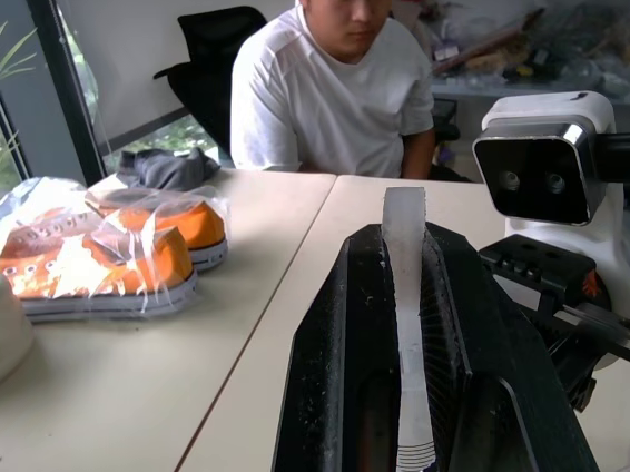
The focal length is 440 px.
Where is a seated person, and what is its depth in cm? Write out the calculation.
Position in the image: (335, 84)
Edges: (236, 58), (427, 58)
Apparent span = 427 - 236 = 191 px
Actual span ≈ 41.1 cm
Distance from the camera = focal length * actual span / apparent span = 440 * 41.1 / 191 = 94.7 cm
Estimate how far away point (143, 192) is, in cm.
48.0
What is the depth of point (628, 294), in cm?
16.9
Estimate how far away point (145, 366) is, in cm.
37.2
